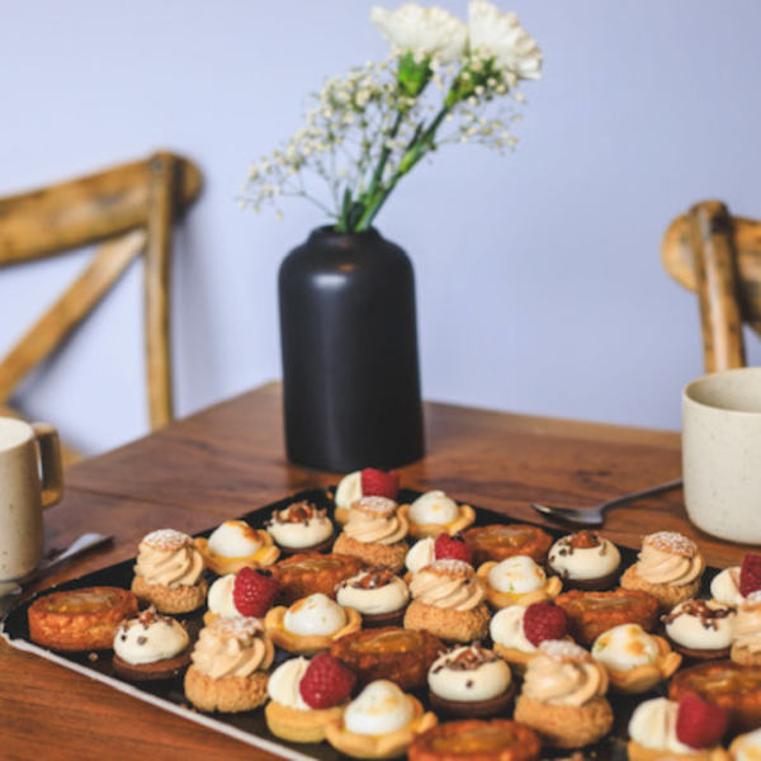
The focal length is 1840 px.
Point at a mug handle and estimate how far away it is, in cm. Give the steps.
Position in the image: (50, 463)
Opposite edges: (45, 422), (53, 504)
Size in the image = sqrt((53 - 45)^2 + (504 - 422)^2) = 82 px
True size: about 4.1 cm
Distance from the camera = focal length * true size / size in the image = 1840 * 4.1 / 82 = 92.0 cm
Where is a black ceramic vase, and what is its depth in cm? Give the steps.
Position in the image: (350, 354)
Opposite edges: (340, 232), (355, 468)
Size in the image = sqrt((355 - 340)^2 + (468 - 232)^2) = 236 px
True size: about 13.2 cm
Distance from the camera = focal length * true size / size in the image = 1840 * 13.2 / 236 = 102.9 cm
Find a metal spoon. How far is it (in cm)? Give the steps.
Position in the image: (600, 509)
Opposite edges: (537, 511), (681, 483)
Size in the image = sqrt((681 - 537)^2 + (511 - 483)^2) = 147 px
True size: about 7.6 cm
Distance from the camera = focal length * true size / size in the image = 1840 * 7.6 / 147 = 95.1 cm
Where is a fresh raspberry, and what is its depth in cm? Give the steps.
Position in the image: (326, 681)
Opposite edges: (306, 703), (343, 663)
Size in the image = sqrt((343 - 306)^2 + (703 - 663)^2) = 54 px
True size: about 2.2 cm
Distance from the camera = focal length * true size / size in the image = 1840 * 2.2 / 54 = 75.0 cm
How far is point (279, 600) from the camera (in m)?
0.857
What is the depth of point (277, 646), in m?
0.813
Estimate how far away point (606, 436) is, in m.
1.102
